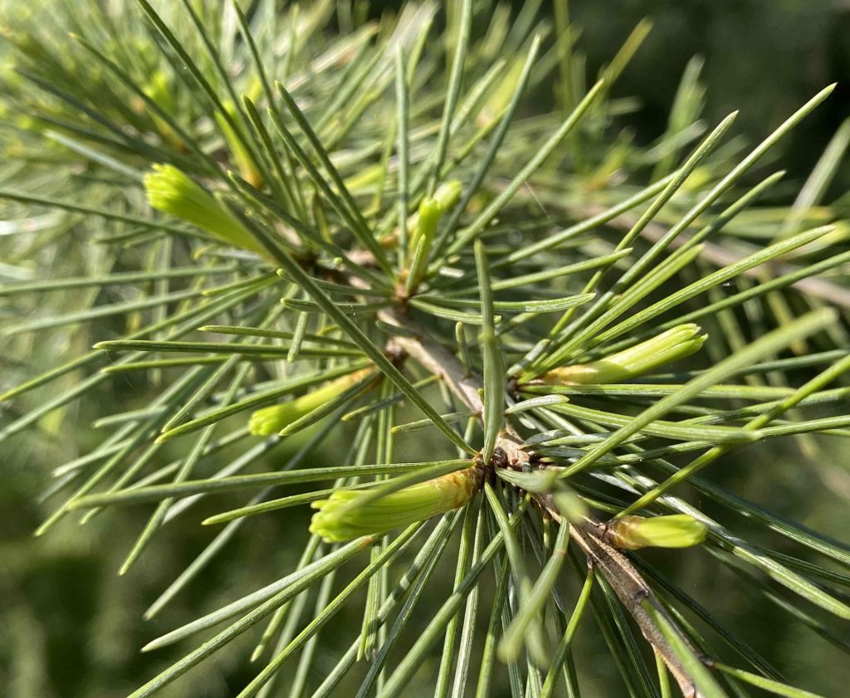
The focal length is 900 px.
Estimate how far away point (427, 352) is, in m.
0.10
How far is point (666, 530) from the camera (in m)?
0.07
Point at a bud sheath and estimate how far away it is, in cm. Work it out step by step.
Pixel: (392, 506)
Endpoints: (310, 526), (481, 484)
Size in the image = sqrt((481 - 310)^2 + (526 - 484)^2) = 176 px
Physical size ≈ 1.4 cm
Depth = focal length * physical size / size in the image = 900 * 1.4 / 176 = 7.2 cm
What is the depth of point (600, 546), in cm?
7.6
